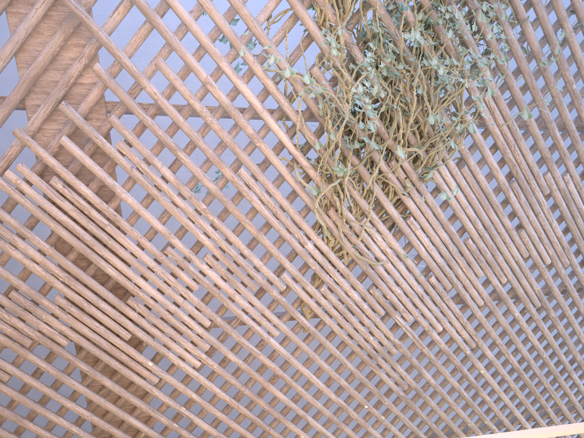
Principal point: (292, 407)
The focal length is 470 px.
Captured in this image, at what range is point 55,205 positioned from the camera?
1648 millimetres

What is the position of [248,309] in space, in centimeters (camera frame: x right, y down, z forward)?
(-18, -40, 193)

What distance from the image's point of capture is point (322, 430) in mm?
2287

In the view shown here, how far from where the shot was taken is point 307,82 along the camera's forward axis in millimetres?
1604

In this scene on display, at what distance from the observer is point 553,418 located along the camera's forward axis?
9.27ft

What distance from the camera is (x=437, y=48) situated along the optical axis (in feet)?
6.03

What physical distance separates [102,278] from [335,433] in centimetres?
129

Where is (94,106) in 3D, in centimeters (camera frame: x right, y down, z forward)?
(-66, -101, 158)

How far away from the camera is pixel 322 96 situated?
1.77 metres

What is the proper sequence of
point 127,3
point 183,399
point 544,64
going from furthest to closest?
point 183,399, point 544,64, point 127,3

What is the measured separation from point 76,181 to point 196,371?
792 mm

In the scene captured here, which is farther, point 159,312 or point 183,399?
point 183,399

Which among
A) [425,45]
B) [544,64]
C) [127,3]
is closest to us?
[127,3]

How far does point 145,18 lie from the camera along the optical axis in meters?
2.63

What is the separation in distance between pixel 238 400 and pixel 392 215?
104cm

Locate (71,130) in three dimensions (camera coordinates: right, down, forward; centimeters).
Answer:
(-73, -92, 156)

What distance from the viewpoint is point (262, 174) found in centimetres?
175

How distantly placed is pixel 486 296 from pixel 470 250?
254 mm

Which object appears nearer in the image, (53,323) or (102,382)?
(53,323)

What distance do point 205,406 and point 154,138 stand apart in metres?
1.89

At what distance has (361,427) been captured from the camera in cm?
243

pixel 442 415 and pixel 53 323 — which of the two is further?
pixel 442 415

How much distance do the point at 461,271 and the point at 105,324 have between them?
5.23ft
